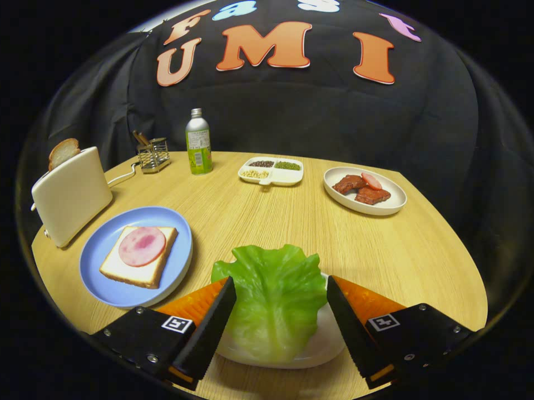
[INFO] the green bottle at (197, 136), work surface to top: 19 cm.
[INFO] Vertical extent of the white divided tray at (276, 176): 2 cm.
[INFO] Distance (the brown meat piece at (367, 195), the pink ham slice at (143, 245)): 40 cm.
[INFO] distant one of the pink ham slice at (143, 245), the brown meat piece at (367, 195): The brown meat piece.
